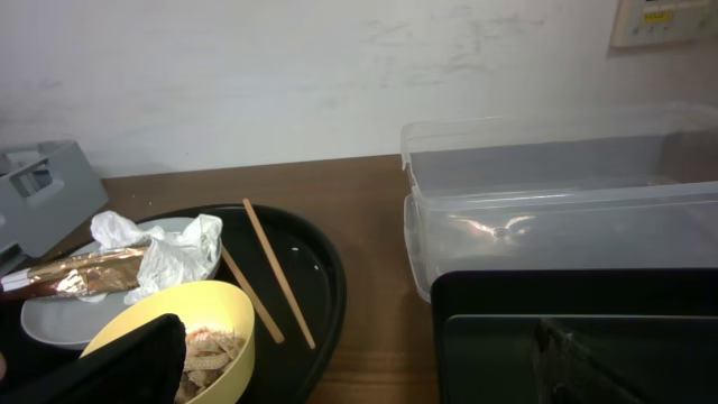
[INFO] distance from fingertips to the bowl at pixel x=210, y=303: 9.6 in
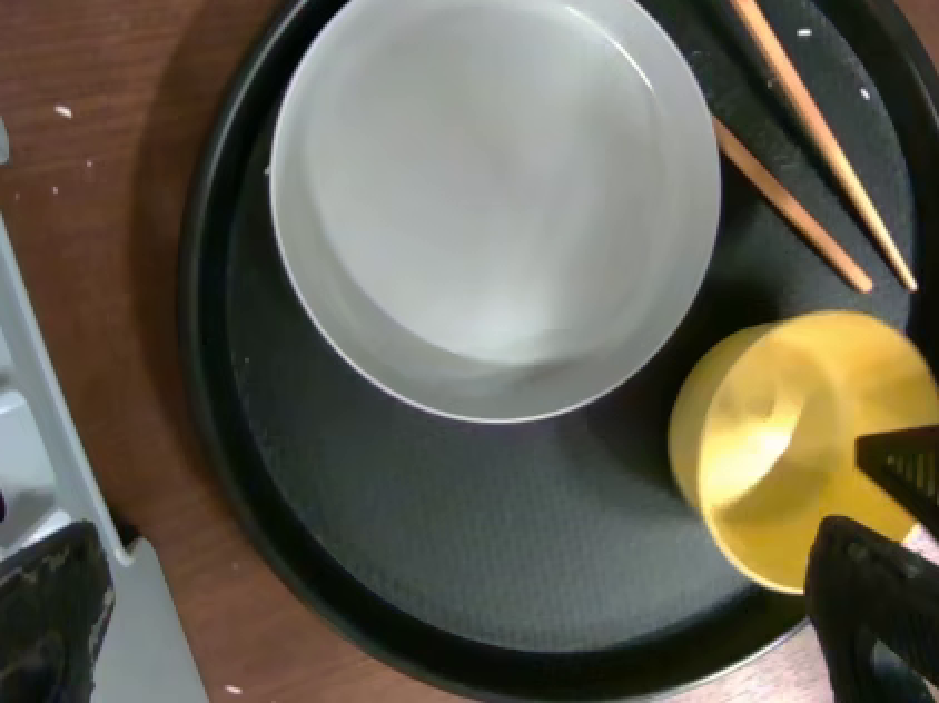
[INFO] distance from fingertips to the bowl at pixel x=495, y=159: 9.0 in
